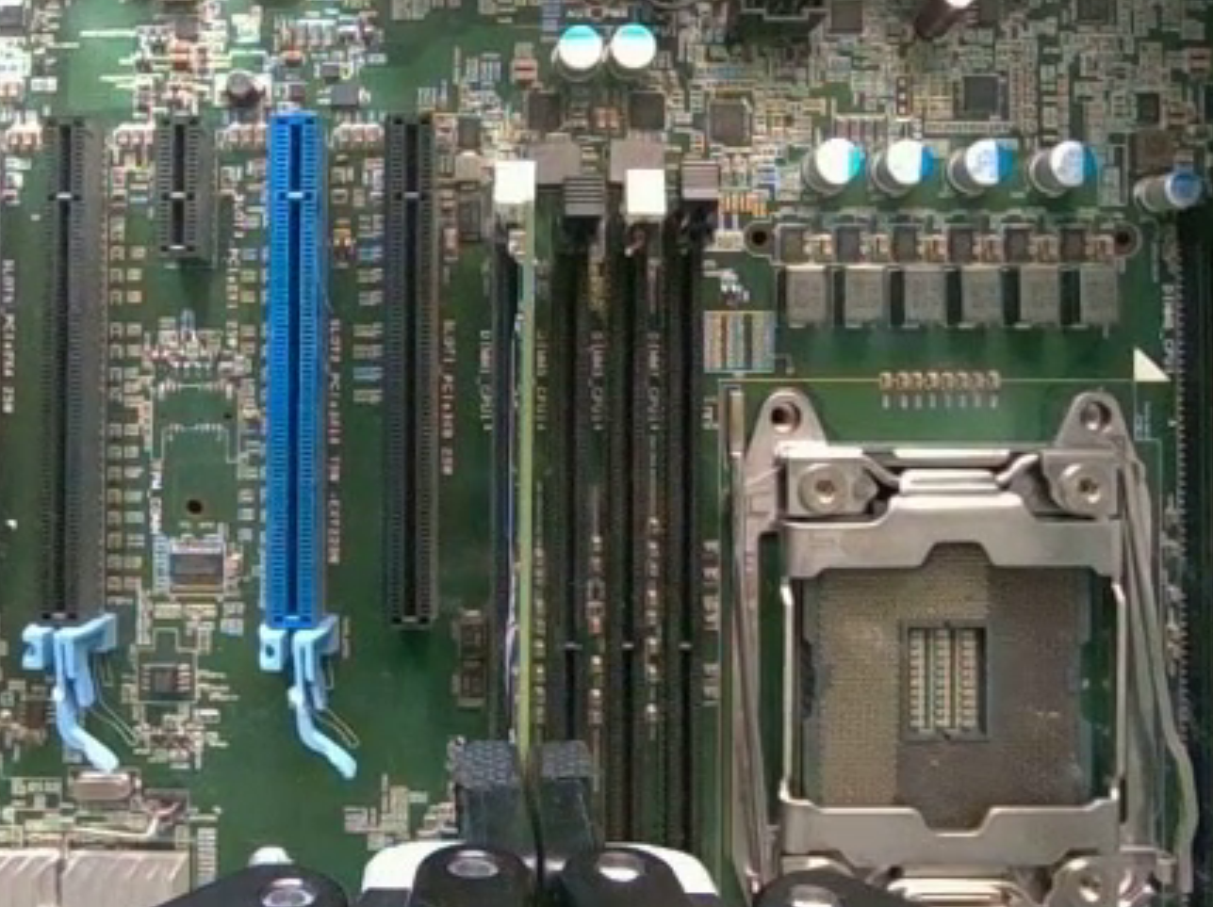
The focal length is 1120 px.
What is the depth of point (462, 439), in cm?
20.4
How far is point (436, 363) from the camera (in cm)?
20.2
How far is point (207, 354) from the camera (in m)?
0.205
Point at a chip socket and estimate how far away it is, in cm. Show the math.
Position in the image: (942, 662)
Opposite edges: (728, 677), (1143, 681)
Size in the image = √((1143 - 728)² + (681 - 677)²) = 415 px
True size ≈ 7.5 cm
Distance from the camera = focal length · true size / size in the image = 1120 · 7.5 / 415 = 20.2 cm
